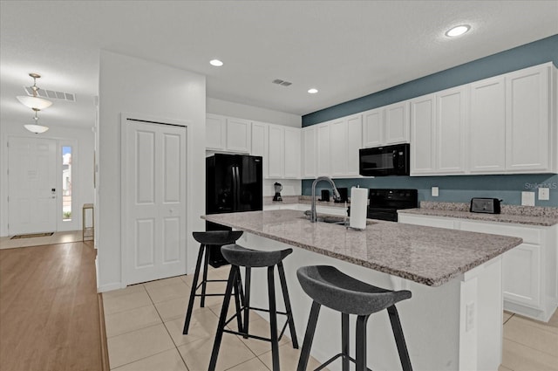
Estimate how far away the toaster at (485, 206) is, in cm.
301.2
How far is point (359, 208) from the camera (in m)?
1.76
